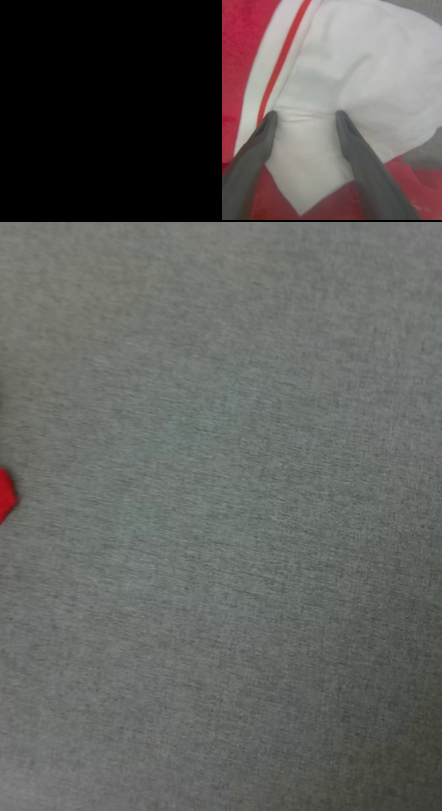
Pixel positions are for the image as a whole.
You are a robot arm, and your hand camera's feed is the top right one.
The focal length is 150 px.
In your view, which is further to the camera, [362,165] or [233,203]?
[362,165]

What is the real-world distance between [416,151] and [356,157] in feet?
0.213

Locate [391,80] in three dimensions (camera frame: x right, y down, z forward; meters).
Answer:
(0.038, -0.020, 0.104)

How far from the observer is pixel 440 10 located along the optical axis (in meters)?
0.118

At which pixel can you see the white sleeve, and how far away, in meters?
(377, 76), 0.103 meters

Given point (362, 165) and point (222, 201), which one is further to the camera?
point (362, 165)

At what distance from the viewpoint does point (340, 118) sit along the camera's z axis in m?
0.096

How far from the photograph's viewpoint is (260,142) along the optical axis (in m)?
0.074

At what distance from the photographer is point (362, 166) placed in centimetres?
7.1

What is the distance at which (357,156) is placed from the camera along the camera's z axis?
0.248ft

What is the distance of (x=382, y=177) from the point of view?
64 millimetres

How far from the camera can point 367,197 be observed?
0.212ft

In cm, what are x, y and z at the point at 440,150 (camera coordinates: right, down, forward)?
(7.9, 3.0, 11.9)

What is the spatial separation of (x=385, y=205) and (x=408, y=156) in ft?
0.227

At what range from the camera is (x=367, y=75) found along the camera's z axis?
10.2 cm
